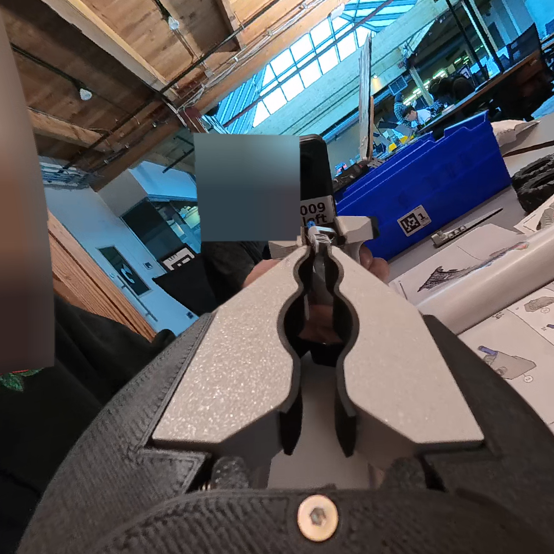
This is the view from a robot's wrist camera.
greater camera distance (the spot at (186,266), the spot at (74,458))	spot at (186,266)
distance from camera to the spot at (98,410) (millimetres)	335
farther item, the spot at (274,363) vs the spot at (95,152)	spot at (95,152)
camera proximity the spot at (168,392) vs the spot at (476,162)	spot at (168,392)
